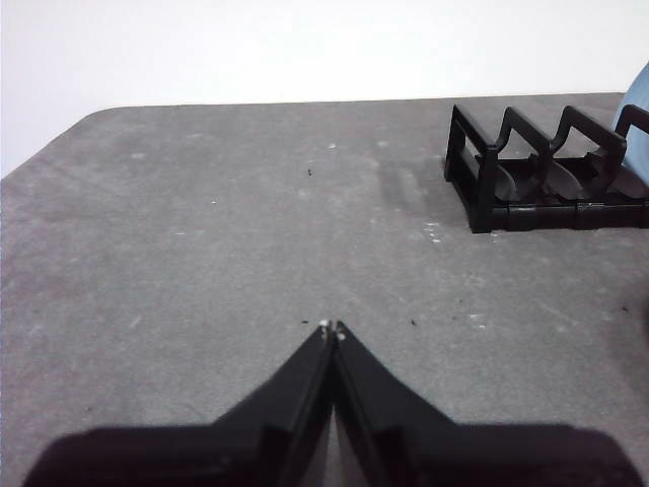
Estimate the camera's range to the plate rack. Use cm. Digits only. 43.9
Would you say the spot at pixel 102,189 is behind the spot at pixel 606,345, depth-wise, from the camera's view? (Y/N) Y
